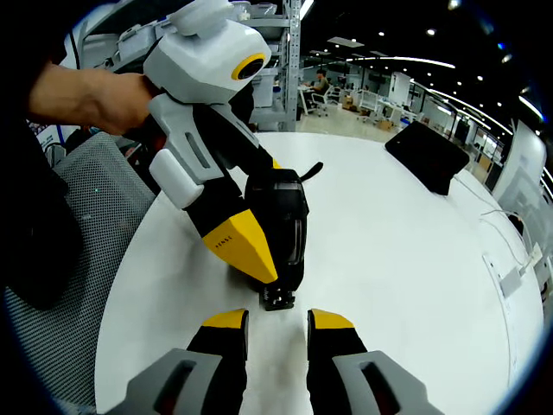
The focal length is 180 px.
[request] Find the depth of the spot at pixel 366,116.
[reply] around 137 in
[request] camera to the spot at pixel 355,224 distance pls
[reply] around 9 in
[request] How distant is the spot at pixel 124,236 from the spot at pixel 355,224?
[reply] around 13 in
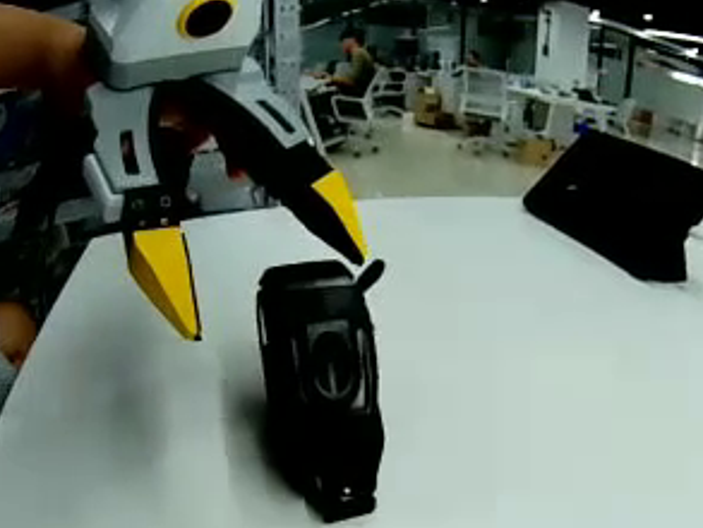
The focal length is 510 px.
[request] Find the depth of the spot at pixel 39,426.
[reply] around 10 in
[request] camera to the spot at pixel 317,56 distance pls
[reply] around 208 in
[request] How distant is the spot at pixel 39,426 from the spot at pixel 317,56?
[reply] around 220 in
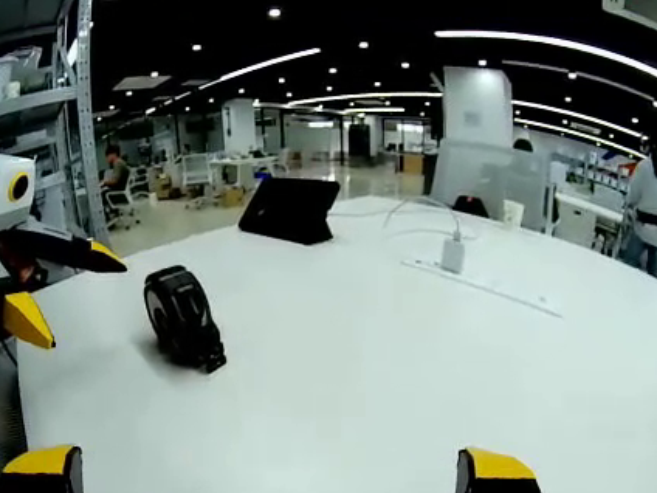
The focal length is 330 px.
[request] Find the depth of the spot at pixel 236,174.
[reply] around 183 in
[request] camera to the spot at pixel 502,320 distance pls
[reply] around 15 in
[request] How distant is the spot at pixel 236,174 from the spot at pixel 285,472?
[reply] around 189 in
